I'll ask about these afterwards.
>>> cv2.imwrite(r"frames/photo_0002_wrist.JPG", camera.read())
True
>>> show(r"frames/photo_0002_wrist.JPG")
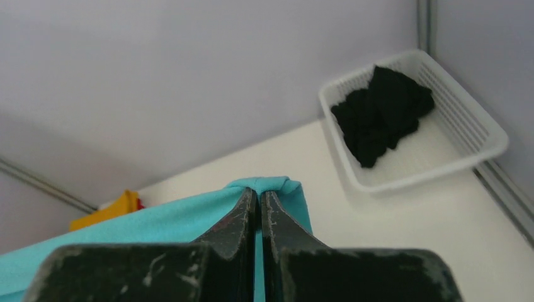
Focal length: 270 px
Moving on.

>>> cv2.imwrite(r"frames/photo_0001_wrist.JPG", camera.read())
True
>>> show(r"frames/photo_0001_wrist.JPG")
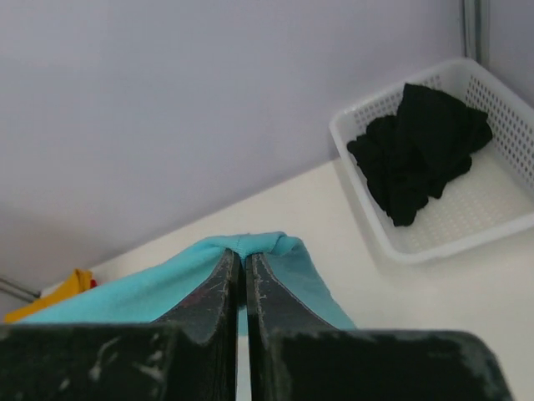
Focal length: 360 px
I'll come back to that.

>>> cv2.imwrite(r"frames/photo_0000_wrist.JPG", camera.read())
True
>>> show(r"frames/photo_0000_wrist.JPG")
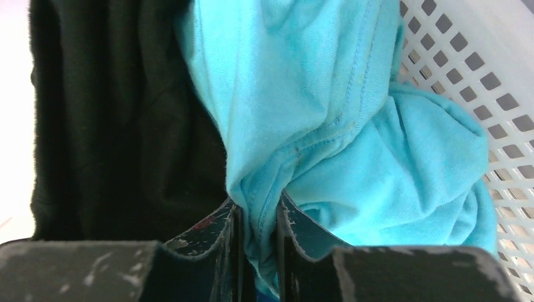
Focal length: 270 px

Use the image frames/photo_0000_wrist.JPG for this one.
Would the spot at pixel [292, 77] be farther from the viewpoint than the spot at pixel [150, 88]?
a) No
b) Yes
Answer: a
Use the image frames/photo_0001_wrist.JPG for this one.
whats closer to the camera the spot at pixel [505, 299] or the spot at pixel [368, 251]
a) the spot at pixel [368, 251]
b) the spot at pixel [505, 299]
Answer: b
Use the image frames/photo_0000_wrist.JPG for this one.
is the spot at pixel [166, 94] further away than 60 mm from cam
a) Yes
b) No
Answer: a
